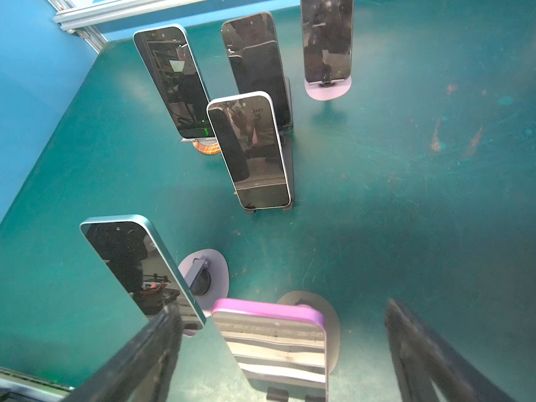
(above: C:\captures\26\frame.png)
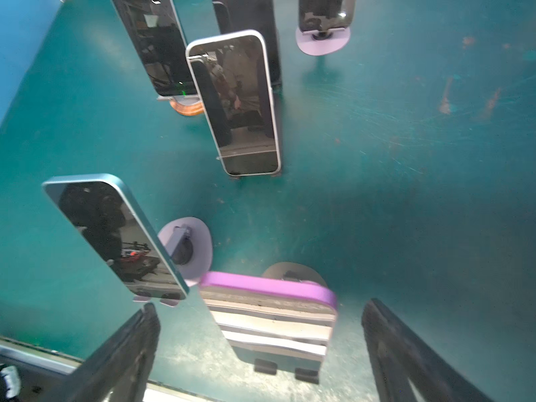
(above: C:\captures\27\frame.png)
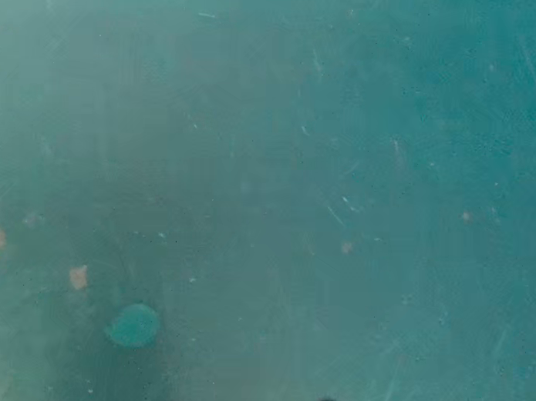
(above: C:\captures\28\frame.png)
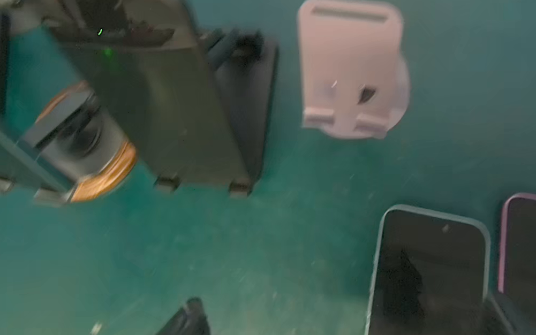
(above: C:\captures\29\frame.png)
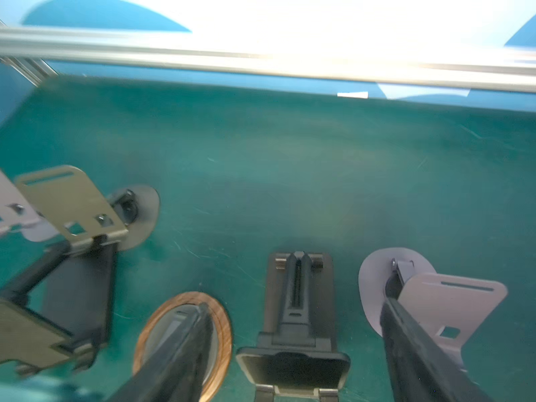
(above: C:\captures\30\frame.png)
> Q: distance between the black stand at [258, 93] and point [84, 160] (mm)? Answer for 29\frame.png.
140 mm.
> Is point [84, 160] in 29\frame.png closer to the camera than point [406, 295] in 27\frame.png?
No.
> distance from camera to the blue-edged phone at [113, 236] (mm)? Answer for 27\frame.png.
183 mm.
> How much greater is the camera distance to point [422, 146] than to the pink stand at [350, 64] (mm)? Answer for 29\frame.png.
50 mm.
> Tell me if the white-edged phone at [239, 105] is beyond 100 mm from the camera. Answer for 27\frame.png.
Yes.
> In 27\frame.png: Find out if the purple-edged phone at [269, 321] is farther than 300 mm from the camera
No.
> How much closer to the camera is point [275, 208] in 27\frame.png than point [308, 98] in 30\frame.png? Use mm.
53 mm.
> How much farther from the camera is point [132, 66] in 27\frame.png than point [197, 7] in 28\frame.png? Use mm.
156 mm.
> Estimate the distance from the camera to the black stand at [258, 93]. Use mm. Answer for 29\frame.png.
288 mm.
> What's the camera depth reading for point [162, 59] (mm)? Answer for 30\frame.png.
315 mm.
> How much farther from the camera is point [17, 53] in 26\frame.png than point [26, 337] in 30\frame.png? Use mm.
297 mm.
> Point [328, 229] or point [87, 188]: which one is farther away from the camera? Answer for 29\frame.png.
Point [87, 188].
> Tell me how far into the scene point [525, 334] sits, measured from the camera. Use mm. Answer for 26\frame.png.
217 mm.
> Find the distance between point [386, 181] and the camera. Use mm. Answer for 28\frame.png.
262 mm.
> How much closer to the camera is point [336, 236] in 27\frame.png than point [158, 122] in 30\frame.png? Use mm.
100 mm.
